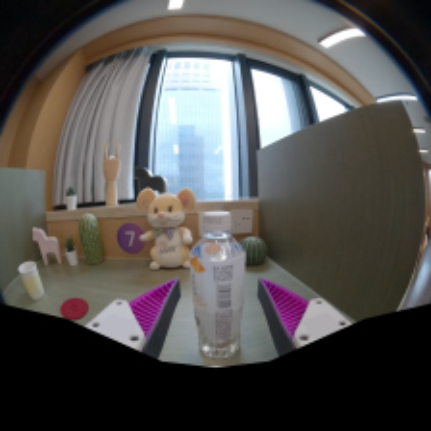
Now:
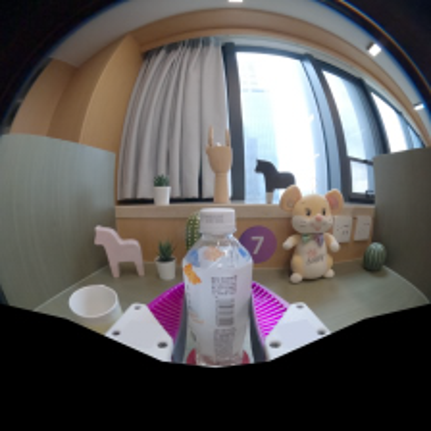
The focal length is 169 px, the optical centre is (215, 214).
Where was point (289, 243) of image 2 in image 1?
[145, 236]
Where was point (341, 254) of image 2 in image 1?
hidden
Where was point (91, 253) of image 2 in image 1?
[33, 248]
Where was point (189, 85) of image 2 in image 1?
[108, 100]
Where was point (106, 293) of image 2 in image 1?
[33, 265]
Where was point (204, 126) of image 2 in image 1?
[113, 137]
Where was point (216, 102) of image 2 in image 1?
[127, 114]
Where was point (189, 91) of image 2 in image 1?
[107, 106]
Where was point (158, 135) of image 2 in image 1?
[79, 149]
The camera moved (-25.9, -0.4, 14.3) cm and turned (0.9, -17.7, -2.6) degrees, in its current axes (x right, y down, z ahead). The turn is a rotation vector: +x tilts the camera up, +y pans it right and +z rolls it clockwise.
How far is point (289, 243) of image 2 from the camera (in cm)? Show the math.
Same point in image 1: (145, 236)
Lens distortion: too large to triangulate
Depth ≈ 40.9 cm
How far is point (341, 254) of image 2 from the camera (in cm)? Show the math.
Same point in image 1: hidden, so can't triangulate
Depth ≈ 45.8 cm
